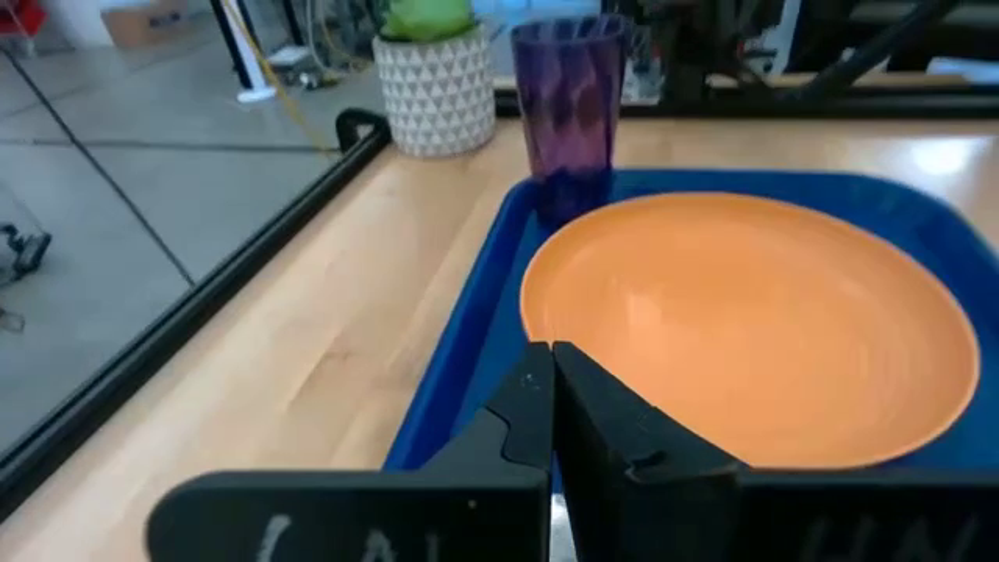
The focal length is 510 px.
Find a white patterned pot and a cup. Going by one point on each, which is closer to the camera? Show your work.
White patterned pot: at (434, 75), depth ≈ 54.5 cm
Cup: at (570, 49), depth ≈ 35.8 cm
Depths: 35.8 < 54.5
Answer: cup
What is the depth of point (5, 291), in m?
2.25
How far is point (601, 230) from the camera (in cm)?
39.6
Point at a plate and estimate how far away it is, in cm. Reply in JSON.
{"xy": [765, 319], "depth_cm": 34.2}
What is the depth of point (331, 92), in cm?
380.6
